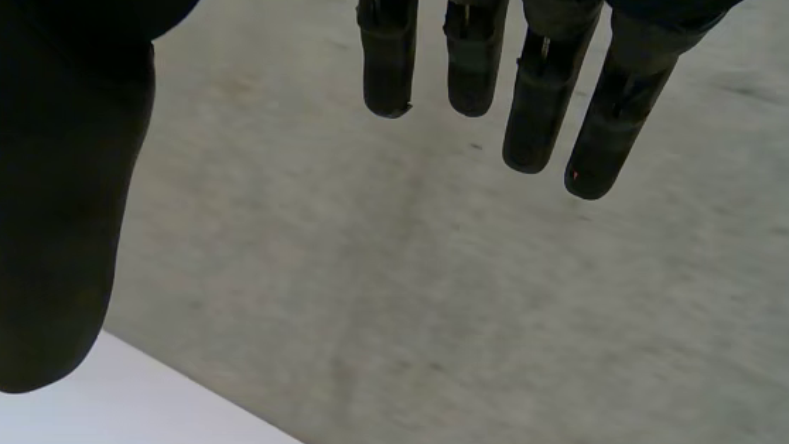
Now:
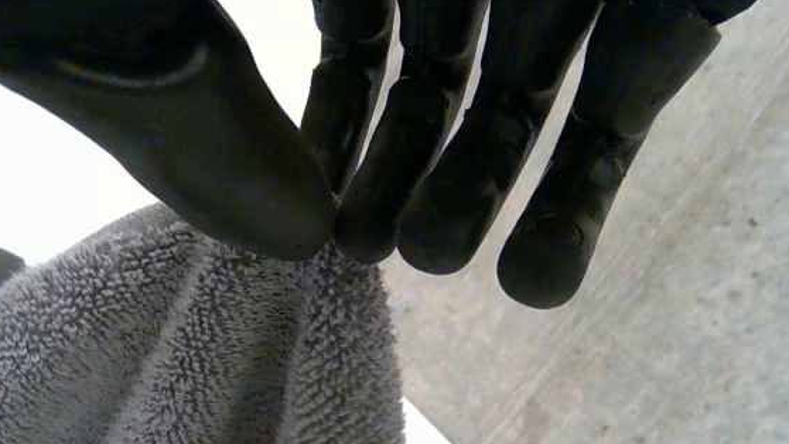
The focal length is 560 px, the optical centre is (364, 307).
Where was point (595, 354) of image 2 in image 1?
[380, 298]
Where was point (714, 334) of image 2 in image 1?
[471, 253]
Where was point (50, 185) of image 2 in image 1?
out of view
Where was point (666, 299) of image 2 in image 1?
[426, 231]
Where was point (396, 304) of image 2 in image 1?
[183, 302]
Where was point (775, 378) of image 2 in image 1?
[525, 278]
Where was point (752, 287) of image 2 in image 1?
[490, 204]
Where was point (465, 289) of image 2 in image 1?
[247, 268]
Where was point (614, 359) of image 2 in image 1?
[396, 299]
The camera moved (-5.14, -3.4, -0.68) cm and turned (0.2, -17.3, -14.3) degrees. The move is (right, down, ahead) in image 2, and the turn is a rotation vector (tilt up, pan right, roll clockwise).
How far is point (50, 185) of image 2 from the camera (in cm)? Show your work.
Match in image 1: out of view, so can't triangulate
Estimated depth ~ 73.7 cm
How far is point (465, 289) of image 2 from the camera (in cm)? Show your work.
Match in image 1: (247, 268)
Lens distortion: small
Without the rotation = (247, 268) rotated by (-0.2, 17.3, 14.3) degrees = (429, 264)
Disparity in x = 429 - 465 = -36 px
Pixels from centre = 429 - 364 = 65 px
Depth = (focal length * move right - pixels from centre * move ahead) / disparity = (560 * (-5.14) - 65 * (-0.68)) / (-36) = (-2878.4 - (-44.2)) / (-36) = -2834.2 / (-36) = 78.7 cm
